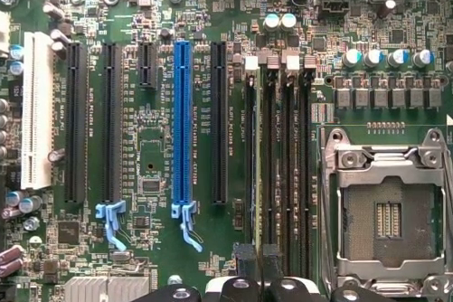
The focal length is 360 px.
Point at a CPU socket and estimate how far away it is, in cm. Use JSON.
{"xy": [389, 217], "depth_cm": 20.2}
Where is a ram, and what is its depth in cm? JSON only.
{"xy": [258, 169], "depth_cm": 20.0}
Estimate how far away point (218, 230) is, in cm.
20.5
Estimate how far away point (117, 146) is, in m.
0.205
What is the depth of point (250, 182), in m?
0.204
